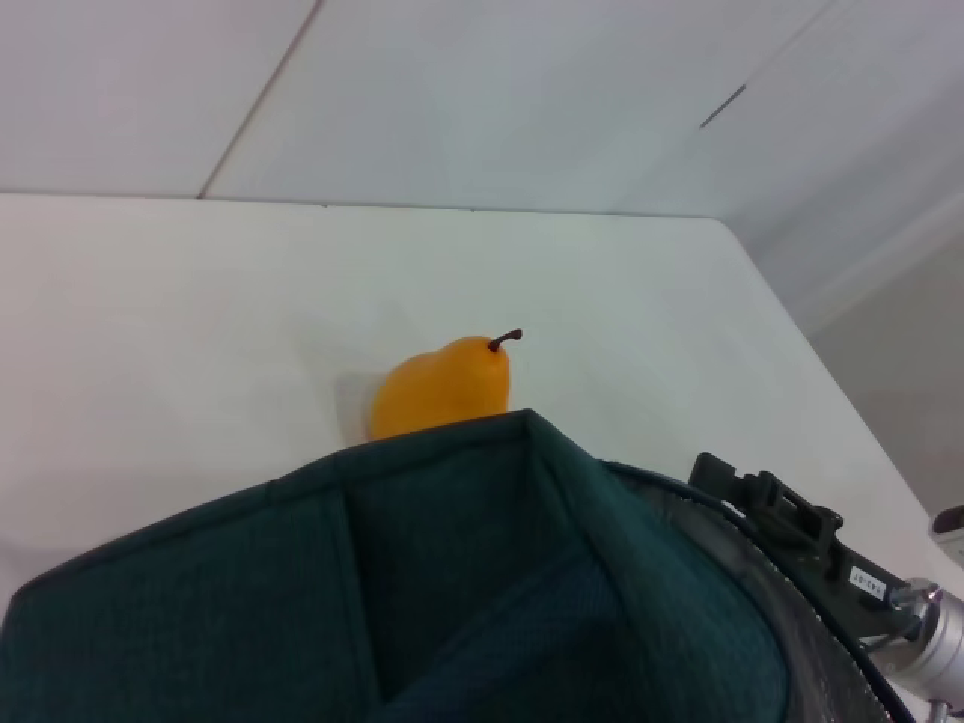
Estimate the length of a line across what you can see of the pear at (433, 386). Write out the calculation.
Real size: about 7.1 cm
Opposite edges: (372, 399), (507, 371)
Size in pixels = sqrt((507 - 372)^2 + (399 - 371)^2) = 138 px
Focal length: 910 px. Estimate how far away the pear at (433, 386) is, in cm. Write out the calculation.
Depth = focal length * real size / size in pixels = 910 * 7.1 / 138 = 46.8 cm
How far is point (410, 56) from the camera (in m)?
0.46
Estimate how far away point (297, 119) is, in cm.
46.1
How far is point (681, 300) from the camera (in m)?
0.75
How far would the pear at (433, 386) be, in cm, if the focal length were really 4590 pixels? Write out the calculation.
Depth = focal length * real size / size in pixels = 4590 * 7.1 / 138 = 236.2 cm
